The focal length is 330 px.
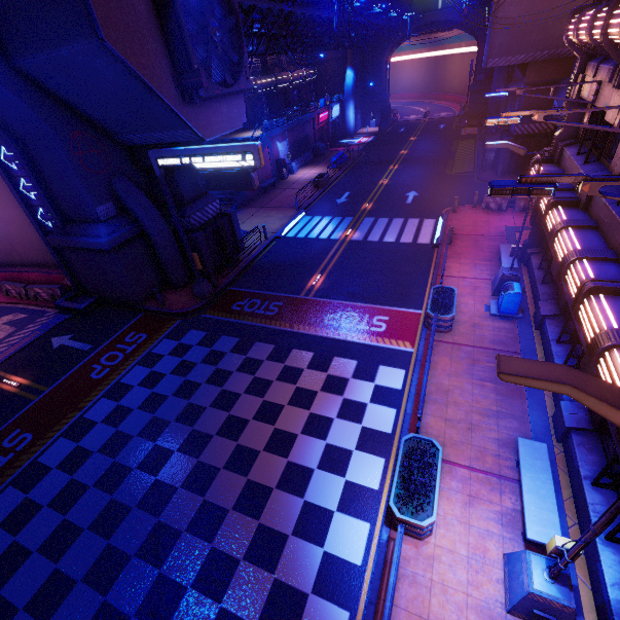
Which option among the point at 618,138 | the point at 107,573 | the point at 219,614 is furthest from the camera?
the point at 618,138

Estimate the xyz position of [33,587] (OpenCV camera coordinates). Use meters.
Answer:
(-6.89, 6.91, 7.92)

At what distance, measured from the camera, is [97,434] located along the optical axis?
37.7 ft

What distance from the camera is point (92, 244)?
1579 centimetres

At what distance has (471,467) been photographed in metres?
8.94

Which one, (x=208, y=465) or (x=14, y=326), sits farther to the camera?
(x=14, y=326)

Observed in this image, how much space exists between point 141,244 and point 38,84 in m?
7.22

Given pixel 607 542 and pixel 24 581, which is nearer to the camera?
pixel 607 542

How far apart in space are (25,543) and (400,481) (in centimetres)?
1033

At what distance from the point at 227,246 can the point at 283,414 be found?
1219 centimetres

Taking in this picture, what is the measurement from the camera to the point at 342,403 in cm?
1135

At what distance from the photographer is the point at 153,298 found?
1833 cm

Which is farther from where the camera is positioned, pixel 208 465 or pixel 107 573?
pixel 208 465

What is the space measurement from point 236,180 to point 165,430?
381 inches

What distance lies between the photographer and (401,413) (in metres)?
10.8

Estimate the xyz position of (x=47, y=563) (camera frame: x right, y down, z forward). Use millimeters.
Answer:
(-6833, 6618, 8313)

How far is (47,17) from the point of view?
10.4 m

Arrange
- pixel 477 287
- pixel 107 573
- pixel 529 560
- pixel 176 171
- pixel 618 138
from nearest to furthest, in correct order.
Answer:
pixel 529 560
pixel 107 573
pixel 618 138
pixel 477 287
pixel 176 171

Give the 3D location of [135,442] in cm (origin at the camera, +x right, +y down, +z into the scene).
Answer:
(-597, 453, 1102)

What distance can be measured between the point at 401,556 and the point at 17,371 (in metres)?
17.4

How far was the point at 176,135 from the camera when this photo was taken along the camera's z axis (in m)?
14.7

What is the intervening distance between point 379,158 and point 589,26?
30.4 metres

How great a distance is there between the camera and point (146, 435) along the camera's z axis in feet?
36.8
